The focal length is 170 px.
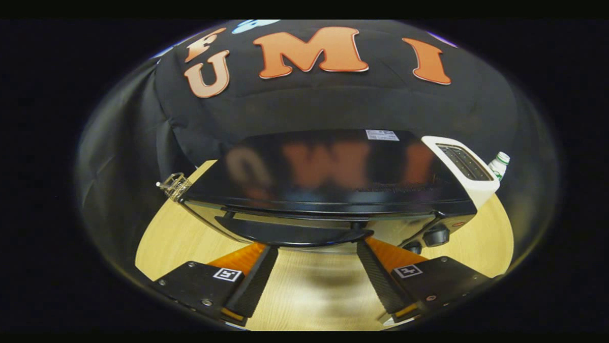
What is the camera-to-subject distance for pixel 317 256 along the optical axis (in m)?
0.274

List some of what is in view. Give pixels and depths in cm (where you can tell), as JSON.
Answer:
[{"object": "black oven", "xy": [326, 180], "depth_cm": 18.5}, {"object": "wooden table", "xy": [311, 297], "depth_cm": 20.0}, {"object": "white toaster", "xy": [465, 171]}, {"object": "bottle", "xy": [499, 164]}, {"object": "handle", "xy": [291, 236]}]

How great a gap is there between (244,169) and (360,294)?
0.296 metres

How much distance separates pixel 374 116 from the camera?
17.92 inches

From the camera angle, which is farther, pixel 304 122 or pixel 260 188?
pixel 304 122

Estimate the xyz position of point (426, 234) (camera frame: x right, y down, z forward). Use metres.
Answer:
(0.144, 0.083, 0.144)

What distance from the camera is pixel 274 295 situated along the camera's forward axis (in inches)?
8.27

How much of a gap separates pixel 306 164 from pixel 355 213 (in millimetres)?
108

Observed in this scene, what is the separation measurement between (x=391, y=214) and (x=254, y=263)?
12.3cm

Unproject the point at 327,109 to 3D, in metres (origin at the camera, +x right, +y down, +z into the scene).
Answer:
(0.066, -0.220, 0.476)

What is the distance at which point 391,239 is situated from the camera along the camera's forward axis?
0.168 metres

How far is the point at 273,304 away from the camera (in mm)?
193

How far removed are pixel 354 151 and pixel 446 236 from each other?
18.7 centimetres

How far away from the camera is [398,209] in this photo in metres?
0.133

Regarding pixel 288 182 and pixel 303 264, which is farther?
pixel 303 264

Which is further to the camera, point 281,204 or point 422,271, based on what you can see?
point 281,204

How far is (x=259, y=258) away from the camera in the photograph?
0.323 feet

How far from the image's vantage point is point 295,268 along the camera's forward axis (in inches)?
10.16
